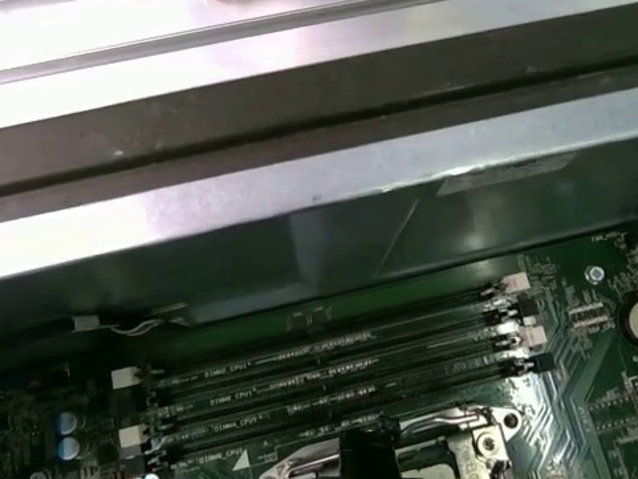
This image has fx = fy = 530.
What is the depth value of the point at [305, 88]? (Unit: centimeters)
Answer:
6.7 cm
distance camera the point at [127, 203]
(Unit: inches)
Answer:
2.6 in
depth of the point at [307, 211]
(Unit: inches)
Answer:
2.7 in
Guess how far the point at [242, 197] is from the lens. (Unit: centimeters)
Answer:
6.5 cm
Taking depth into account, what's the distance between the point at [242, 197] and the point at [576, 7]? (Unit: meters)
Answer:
0.268 m
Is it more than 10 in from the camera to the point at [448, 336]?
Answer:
no
